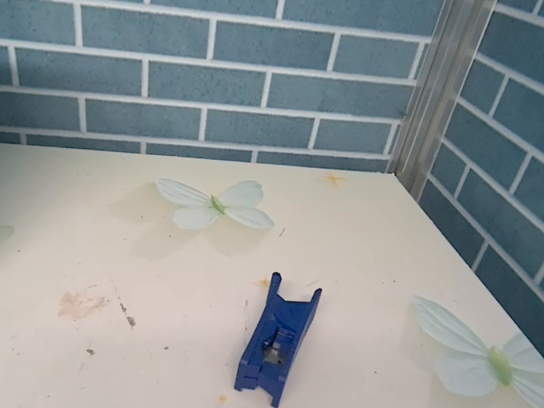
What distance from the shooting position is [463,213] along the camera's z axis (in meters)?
0.489

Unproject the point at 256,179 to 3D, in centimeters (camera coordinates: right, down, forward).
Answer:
(-1.9, -2.2, 46.2)

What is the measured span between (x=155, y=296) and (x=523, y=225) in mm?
324

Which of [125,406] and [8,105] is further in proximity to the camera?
[8,105]

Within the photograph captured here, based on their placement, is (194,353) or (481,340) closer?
(194,353)

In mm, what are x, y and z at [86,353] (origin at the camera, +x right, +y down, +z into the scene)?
(-108, 81, 242)

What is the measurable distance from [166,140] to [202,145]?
0.131 feet

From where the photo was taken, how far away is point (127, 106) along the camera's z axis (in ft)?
1.510

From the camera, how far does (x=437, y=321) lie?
13.17 inches

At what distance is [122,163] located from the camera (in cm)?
43.6

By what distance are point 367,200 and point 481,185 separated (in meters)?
0.108

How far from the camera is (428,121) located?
52.0 cm

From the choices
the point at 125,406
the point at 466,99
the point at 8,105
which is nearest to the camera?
the point at 125,406

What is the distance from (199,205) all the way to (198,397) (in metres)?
0.191

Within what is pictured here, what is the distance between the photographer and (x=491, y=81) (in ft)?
1.536

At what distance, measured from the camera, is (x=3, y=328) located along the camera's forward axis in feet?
0.795

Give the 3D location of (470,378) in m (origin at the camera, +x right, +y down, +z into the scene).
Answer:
(0.121, 0.103, 0.295)

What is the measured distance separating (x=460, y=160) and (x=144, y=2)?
35.0cm

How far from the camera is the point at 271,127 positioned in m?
0.512

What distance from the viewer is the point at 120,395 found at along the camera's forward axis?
0.225 m

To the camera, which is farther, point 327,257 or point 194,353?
point 327,257

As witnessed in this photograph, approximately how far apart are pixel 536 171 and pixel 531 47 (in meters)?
0.102

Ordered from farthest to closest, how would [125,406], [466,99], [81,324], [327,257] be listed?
[466,99] → [327,257] → [81,324] → [125,406]
